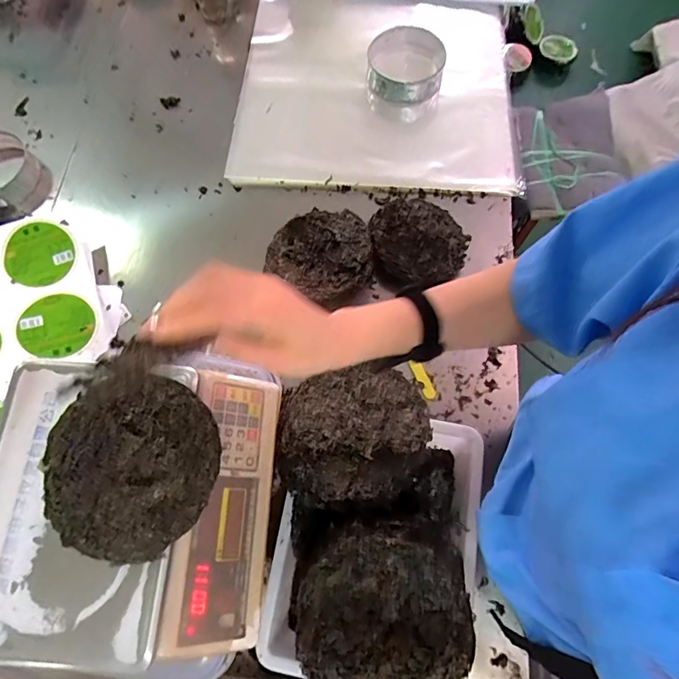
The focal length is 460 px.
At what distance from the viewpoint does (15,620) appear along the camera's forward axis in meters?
0.467

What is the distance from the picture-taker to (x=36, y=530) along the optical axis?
49.8cm

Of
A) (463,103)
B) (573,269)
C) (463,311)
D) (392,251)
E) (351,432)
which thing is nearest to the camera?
(573,269)

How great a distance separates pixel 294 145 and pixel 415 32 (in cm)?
37.2

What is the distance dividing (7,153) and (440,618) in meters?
1.233

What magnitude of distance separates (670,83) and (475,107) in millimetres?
880

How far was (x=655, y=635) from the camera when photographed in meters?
0.236

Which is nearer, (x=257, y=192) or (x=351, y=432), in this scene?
(x=351, y=432)

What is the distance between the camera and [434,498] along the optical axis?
66.6cm

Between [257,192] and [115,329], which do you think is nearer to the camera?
[115,329]

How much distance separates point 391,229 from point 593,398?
0.664m

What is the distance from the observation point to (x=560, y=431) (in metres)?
0.330

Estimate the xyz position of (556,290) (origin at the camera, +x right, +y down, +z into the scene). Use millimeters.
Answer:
(183, -42, 386)

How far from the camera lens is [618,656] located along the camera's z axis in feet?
0.840

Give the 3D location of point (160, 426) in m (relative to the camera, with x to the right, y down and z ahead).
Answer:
(-0.206, 0.101, 0.527)

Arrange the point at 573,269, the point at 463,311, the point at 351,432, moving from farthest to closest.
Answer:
1. the point at 351,432
2. the point at 463,311
3. the point at 573,269

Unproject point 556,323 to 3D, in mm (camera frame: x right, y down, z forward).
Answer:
(189, -14, 398)

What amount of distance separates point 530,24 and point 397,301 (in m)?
1.542

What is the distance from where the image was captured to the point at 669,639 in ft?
0.755

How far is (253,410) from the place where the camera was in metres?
0.623

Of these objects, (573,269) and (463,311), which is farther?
(463,311)

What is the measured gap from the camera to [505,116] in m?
1.005

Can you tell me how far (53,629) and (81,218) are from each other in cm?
80.7
